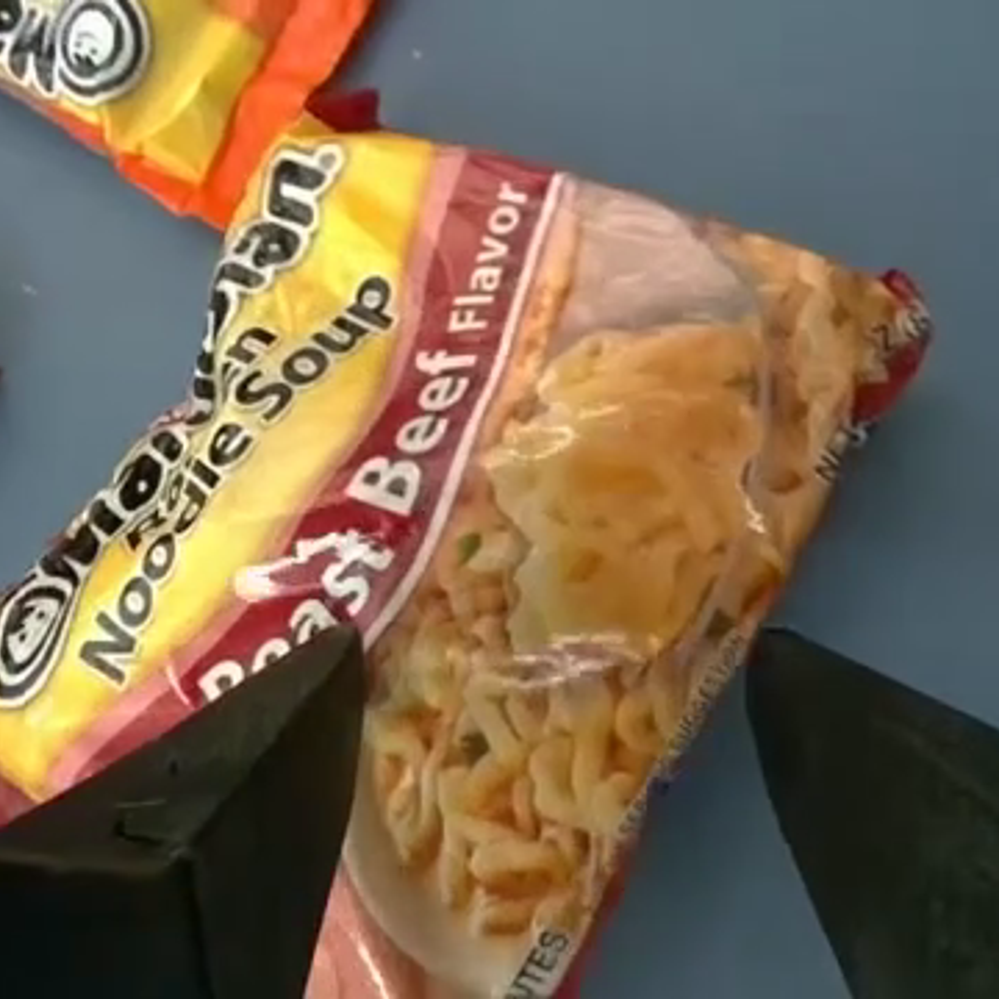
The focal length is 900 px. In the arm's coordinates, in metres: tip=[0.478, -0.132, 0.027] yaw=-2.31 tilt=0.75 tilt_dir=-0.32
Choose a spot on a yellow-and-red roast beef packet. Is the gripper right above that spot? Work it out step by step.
Yellow-and-red roast beef packet: at (525, 528)
Spot straight below the gripper: (560, 664)
Gap right in the image ≈ -0.001 m
Gap up in the image ≈ 0.015 m
Image right, in the arm's axes = (cos(yaw), sin(yaw)) = (cos(-2.31), sin(-2.31)) = (-0.674, -0.739)
Image up, in the arm's axes = (-sin(yaw), cos(yaw)) = (0.739, -0.674)
Move = gap right · image right + gap up · image up = -0.001 · (-0.674, -0.739) + 0.015 · (0.739, -0.674) = (0.012, -0.009) m
Goal = tip + move = (0.478, -0.132) + (0.012, -0.009) = (0.490, -0.141) m
Distance to move = √(0.012² + (-0.009)²) = 0.015 m
Lined up (within 0.02 m)? 0.015 < 0.02, so yes
